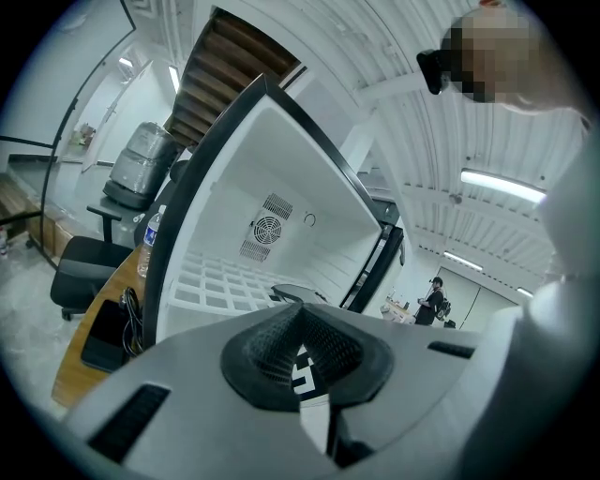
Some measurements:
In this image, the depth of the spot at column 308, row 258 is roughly 18 inches.
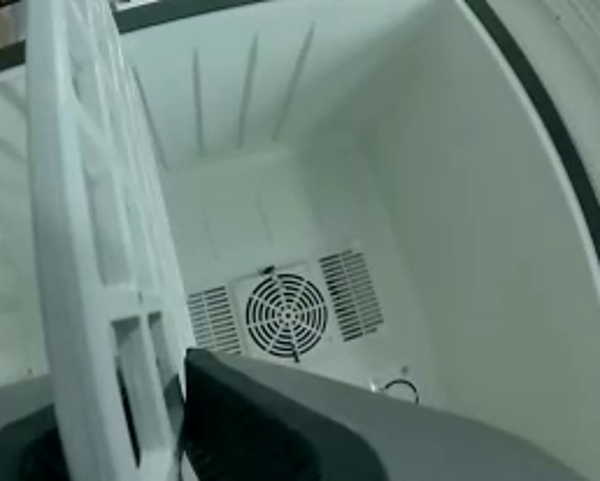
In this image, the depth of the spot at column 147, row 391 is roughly 3 inches.
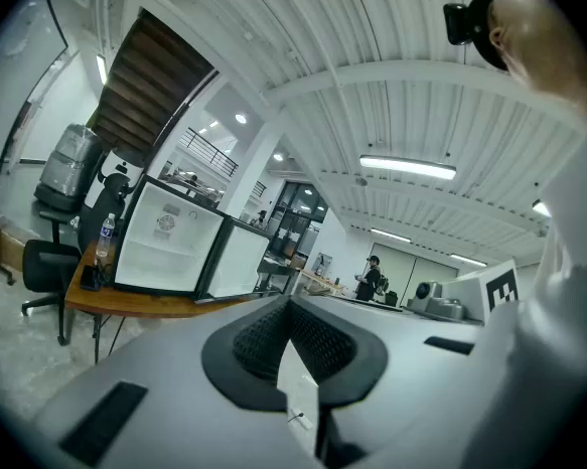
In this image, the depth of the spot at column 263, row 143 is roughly 65 inches.
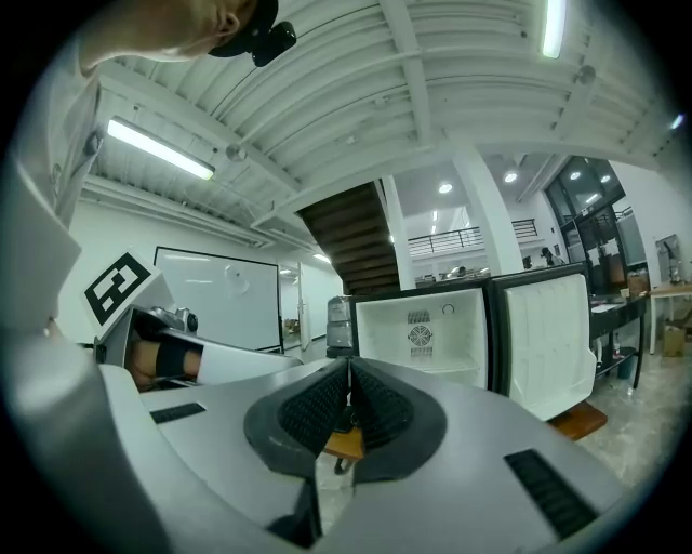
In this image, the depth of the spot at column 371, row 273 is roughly 115 inches.
